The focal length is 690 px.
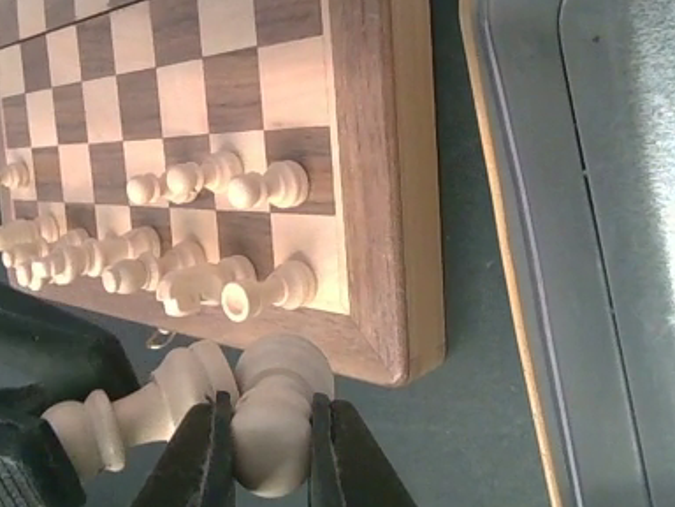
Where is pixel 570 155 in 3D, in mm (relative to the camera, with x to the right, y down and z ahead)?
(62, -27, 193)

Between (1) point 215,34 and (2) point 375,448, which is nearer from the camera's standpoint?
(2) point 375,448

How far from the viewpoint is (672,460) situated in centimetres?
19.9

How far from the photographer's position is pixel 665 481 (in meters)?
0.20

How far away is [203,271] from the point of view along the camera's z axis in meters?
0.24

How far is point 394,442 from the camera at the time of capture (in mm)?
262

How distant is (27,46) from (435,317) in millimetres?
260

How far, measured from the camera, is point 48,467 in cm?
8.2

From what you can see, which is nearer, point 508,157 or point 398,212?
point 508,157

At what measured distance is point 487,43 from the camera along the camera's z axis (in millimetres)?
155

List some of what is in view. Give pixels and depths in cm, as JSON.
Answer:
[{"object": "board", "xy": [378, 122], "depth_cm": 21.0}]

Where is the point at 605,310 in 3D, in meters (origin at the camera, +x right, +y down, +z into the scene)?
(0.073, 0.015, 0.200)

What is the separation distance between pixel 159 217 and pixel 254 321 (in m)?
0.07

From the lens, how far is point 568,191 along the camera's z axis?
0.19 metres

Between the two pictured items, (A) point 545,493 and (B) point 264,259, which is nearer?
(A) point 545,493

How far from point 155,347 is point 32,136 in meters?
0.14

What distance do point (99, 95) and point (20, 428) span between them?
0.25 meters

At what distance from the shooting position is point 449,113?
8.76 inches
